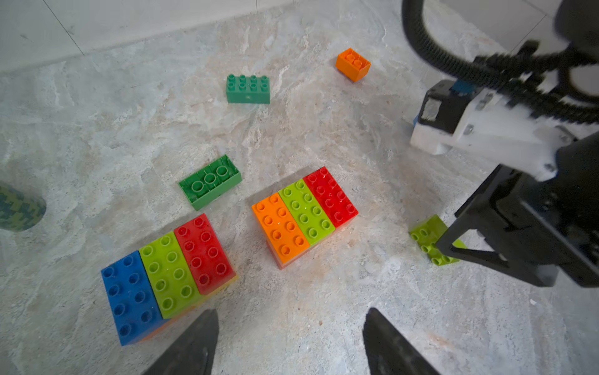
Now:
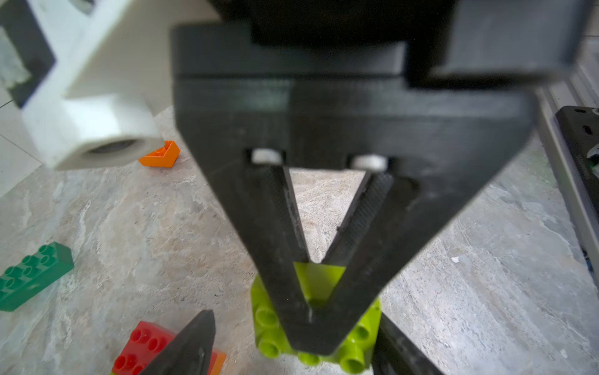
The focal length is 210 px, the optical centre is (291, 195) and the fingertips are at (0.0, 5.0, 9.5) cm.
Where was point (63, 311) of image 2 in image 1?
[257, 126]
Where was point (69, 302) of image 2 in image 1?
[262, 123]
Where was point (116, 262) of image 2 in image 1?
[296, 121]
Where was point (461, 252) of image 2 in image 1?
[541, 302]
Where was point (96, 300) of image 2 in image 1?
[278, 135]
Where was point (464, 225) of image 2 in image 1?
[557, 291]
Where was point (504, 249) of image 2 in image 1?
[577, 327]
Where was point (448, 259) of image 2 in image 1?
[527, 297]
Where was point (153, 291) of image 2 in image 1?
[314, 157]
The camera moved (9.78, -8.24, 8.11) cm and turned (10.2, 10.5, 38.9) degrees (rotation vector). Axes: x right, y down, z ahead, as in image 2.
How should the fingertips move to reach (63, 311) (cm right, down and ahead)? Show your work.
Same point in image 1: (257, 126)
Lens distortion: small
With the camera's turn undone = (257, 126) rotated by (-10.2, -10.5, -38.9) degrees = (195, 210)
Shift in x = 195 - 63 = 132 px
Pixels from centre = 195 - 291 = -96 px
Depth = (focal length * move right - pixels from centre * move ahead) / shift = (210 * 9.78 - (-96) * 8.11) / 132 = (2053.8 - (-778.56)) / 132 = 2832.36 / 132 = 21.5 cm
Right of the camera: about -23.5 cm
Down from the camera: about 11.1 cm
Offset = (right, down, depth) - fingertips = (-23.5, 11.1, 21.5) - (0.0, 5.0, 9.5) = (-23.5, 6.1, 12.0) cm
Between the fingers? no
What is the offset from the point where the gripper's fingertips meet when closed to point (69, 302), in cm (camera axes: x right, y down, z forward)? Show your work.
Same point in image 1: (262, 123)
Lens distortion: small
With the camera's turn undone = (262, 123) rotated by (-10.2, -10.5, -38.9) degrees = (197, 204)
Shift in x = 197 - 69 = 128 px
Pixels from centre = 197 - 291 = -94 px
Depth = (focal length * move right - pixels from centre * move ahead) / shift = (210 * 9.78 - (-94) * 8.11) / 128 = (2053.8 - (-762.34)) / 128 = 2816.14 / 128 = 22.0 cm
Right of the camera: about -23.4 cm
Down from the camera: about 10.5 cm
Offset = (right, down, depth) - fingertips = (-23.4, 10.5, 22.0) - (0.0, 5.0, 9.5) = (-23.4, 5.5, 12.5) cm
Between the fingers? no
